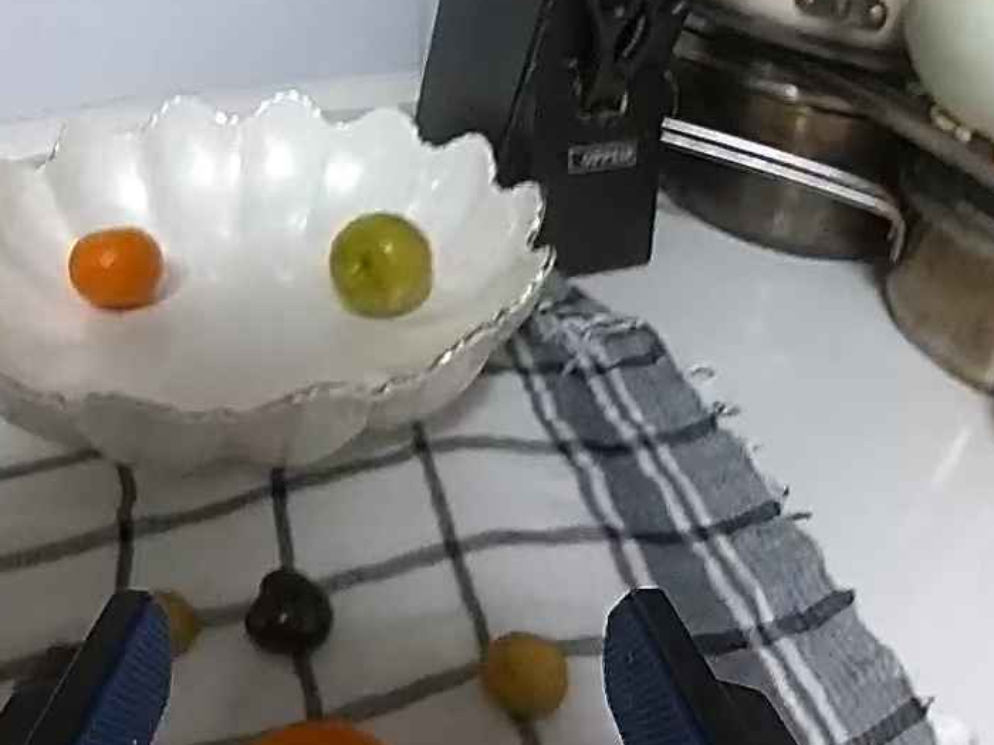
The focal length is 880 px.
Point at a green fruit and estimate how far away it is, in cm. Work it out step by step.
Position in the image: (379, 266)
Edges: (381, 212), (381, 318)
Size in pixels = 318 − 212 = 106 px
Actual size ≈ 4.9 cm
Distance = focal length × actual size / size in pixels = 880 × 4.9 / 106 = 40.7 cm
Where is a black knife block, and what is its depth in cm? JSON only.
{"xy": [553, 60], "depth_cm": 40.4}
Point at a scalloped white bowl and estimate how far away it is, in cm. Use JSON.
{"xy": [233, 301], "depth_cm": 43.2}
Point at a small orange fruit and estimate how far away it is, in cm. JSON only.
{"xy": [115, 268], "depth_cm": 39.9}
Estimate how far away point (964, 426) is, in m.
0.376
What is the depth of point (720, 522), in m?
0.324
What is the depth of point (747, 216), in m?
0.507
